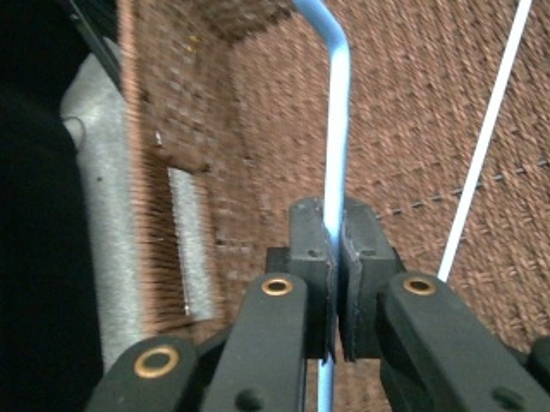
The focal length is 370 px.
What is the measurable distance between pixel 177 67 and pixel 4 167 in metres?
1.005

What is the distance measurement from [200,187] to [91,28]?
3.568 ft

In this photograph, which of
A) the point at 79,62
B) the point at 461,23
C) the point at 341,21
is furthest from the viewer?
the point at 79,62

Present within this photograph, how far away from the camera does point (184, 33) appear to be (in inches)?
9.78

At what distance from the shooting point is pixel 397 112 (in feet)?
0.793

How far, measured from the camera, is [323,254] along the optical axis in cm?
8.0

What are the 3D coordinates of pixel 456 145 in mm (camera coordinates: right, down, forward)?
(110, -37, 222)

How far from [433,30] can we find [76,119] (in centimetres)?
138.9

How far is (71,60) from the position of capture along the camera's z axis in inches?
47.78

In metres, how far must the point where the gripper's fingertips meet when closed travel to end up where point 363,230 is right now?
0.025

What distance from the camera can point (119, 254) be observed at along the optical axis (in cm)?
114.8

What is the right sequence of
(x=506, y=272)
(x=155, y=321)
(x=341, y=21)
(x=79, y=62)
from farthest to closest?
(x=79, y=62) → (x=341, y=21) → (x=506, y=272) → (x=155, y=321)

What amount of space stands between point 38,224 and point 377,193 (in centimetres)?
107.0

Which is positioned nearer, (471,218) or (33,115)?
(471,218)

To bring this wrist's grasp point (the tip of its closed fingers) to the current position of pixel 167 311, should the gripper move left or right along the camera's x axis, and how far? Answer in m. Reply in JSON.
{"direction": "left", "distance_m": 0.063}

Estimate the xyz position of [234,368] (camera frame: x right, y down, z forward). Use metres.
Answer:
(-0.006, 0.023, 0.053)

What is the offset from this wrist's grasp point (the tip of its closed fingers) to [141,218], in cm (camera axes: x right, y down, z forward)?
(-7.5, -0.2, 6.0)

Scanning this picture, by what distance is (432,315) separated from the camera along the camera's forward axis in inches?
2.43

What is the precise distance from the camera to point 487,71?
0.222 m

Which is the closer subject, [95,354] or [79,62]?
[95,354]

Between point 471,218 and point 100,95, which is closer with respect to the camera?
point 471,218

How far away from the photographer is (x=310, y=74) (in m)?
0.276

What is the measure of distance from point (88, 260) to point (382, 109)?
1132 millimetres

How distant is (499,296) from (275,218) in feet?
0.475

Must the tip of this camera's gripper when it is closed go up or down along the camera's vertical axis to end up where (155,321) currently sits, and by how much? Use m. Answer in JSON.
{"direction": "down", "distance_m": 0.043}

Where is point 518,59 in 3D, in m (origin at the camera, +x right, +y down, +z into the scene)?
(0.145, -0.088, 0.215)

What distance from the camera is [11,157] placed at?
1.026m
